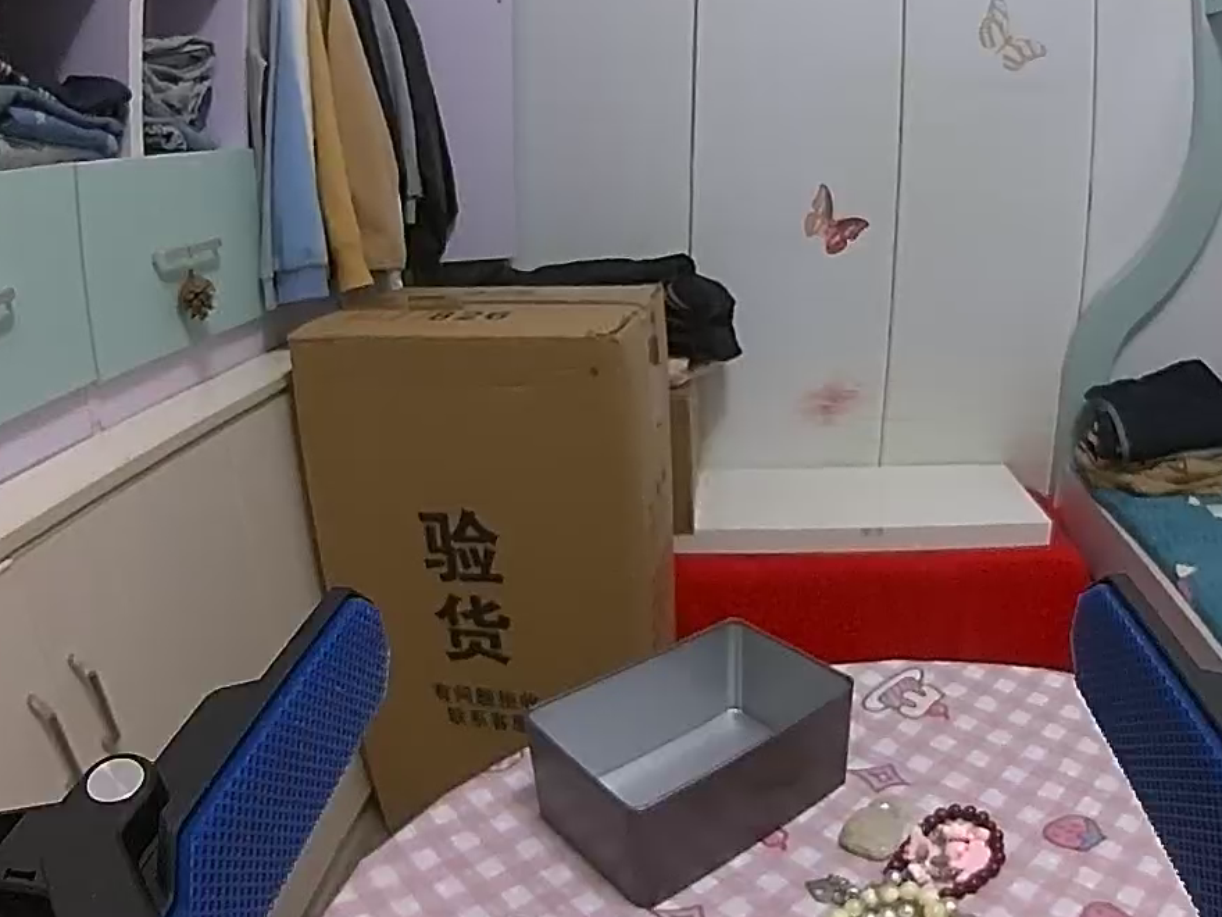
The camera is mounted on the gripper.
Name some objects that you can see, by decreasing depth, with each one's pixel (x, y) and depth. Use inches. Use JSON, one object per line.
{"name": "folded dark clothes", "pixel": [699, 309], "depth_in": 57.1}
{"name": "cardboard box", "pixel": [685, 396], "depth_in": 56.1}
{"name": "cardboard box", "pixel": [489, 470], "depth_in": 39.5}
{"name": "folded dark clothes", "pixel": [106, 97], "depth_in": 29.9}
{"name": "gray metal box", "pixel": [664, 769], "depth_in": 17.4}

